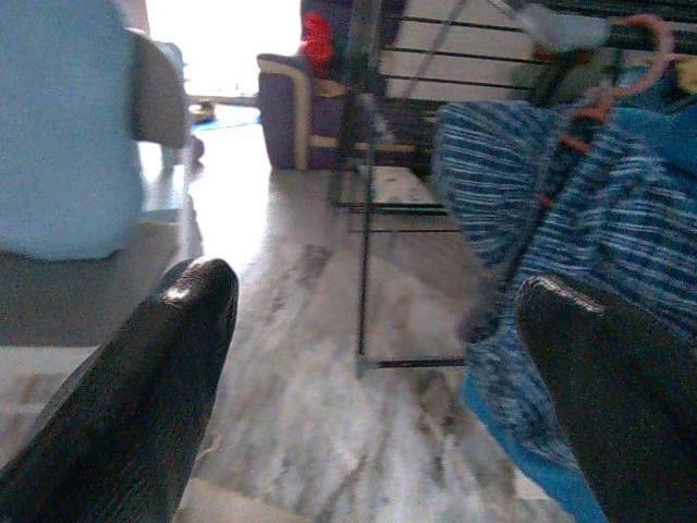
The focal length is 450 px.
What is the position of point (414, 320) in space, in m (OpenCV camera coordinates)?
(0.168, 0.166, 1.252)

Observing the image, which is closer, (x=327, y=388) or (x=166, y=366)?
(x=166, y=366)

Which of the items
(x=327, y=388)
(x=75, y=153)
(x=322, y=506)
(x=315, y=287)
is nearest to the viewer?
(x=75, y=153)

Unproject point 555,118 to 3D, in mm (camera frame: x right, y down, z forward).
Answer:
(204, -146, 448)

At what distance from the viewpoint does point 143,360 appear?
6.4 centimetres

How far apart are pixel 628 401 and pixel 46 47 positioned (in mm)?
821

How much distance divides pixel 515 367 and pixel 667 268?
0.20 metres

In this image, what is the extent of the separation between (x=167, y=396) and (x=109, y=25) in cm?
77.3

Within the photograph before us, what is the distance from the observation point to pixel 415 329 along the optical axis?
1.22 m

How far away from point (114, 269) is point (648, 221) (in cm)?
72.7

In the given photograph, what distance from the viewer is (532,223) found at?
19.33 inches

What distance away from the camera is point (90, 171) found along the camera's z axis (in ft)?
2.23

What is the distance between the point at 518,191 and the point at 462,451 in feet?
2.15

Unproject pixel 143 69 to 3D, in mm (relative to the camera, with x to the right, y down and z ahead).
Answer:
(-346, -316, 720)

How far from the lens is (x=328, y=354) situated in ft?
3.64

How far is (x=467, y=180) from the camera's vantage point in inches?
20.10

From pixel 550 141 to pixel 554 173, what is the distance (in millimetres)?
34

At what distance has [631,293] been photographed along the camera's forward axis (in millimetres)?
436

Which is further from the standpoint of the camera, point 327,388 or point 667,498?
point 327,388

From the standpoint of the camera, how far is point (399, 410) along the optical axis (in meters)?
1.00

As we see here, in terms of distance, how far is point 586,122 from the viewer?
1.421ft

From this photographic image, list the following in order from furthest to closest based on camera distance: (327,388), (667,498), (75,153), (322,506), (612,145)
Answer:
(327,388) → (322,506) → (75,153) → (612,145) → (667,498)
